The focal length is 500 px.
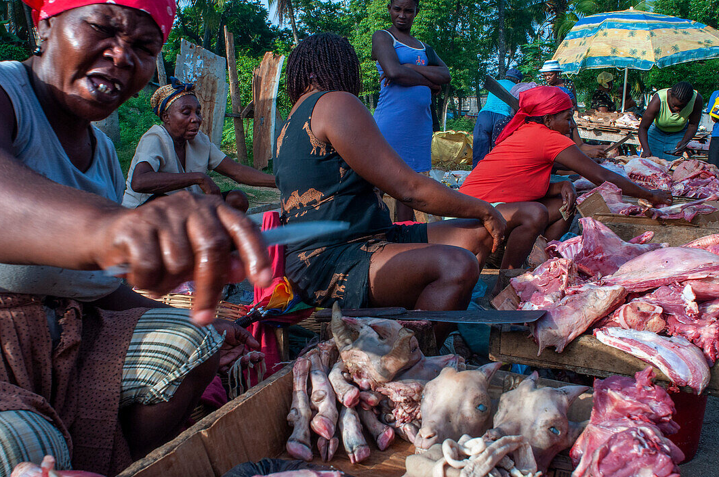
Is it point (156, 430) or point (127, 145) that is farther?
point (127, 145)

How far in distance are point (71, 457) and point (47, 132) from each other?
1023 mm

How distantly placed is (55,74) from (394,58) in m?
3.65

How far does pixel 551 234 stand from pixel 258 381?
3.11 metres

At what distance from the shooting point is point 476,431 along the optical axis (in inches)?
66.0

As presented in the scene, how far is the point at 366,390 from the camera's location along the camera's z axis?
1897mm

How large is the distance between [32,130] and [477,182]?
377cm

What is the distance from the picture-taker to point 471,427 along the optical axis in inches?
65.3

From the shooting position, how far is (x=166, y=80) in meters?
10.6

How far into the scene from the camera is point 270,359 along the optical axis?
9.78 ft

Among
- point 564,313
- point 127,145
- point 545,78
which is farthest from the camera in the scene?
point 127,145

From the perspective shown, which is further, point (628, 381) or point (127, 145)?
point (127, 145)

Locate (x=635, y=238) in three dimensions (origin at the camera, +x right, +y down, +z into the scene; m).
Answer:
(1.92, 0.00, 3.45)

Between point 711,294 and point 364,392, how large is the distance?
67.0 inches

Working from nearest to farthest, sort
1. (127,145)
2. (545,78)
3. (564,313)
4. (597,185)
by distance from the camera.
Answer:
(564,313) < (597,185) < (545,78) < (127,145)

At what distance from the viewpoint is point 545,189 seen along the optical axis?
176 inches

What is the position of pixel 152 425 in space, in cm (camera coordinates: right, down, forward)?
(-75, 68, 179)

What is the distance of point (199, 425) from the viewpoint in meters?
1.58

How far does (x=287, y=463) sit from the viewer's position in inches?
59.4

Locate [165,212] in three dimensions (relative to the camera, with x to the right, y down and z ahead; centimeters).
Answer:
(-31, -4, 80)

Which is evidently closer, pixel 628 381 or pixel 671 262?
pixel 628 381

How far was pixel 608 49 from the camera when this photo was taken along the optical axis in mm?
10724

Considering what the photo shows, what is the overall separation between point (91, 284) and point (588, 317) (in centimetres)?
209
